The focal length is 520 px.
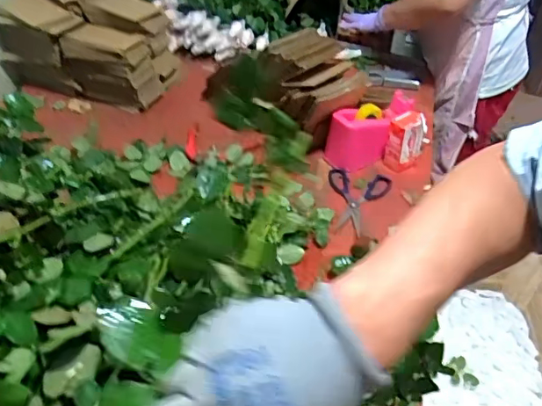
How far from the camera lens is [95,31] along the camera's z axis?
1155 millimetres

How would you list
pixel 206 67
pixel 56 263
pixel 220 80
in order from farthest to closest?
pixel 206 67
pixel 220 80
pixel 56 263

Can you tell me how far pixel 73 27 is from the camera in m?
1.151

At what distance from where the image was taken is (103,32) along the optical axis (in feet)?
3.782

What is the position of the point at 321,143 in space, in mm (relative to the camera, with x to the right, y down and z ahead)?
(107, -123, 1081)

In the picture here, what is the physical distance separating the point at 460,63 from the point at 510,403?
913 millimetres

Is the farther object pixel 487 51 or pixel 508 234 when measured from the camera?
pixel 487 51

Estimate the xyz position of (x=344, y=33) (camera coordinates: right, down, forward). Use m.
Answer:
(0.213, -0.480, 1.466)

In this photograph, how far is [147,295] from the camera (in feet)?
2.111

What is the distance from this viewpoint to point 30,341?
1.920ft

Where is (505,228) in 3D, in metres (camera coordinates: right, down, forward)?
(0.166, 0.018, 0.349)

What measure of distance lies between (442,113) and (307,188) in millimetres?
638

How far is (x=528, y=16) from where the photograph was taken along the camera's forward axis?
124.8 centimetres

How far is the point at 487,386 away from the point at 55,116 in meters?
1.252

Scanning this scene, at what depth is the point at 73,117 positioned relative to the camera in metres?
1.184

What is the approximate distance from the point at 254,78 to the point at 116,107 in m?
0.346

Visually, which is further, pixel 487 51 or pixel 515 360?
pixel 515 360

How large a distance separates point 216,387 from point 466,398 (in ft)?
4.177

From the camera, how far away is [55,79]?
3.962 feet

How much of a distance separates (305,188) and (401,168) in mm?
222

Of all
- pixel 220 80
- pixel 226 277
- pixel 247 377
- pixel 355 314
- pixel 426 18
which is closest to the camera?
pixel 247 377

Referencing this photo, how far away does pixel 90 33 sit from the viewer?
1.147m

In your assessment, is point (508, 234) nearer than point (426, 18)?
Yes
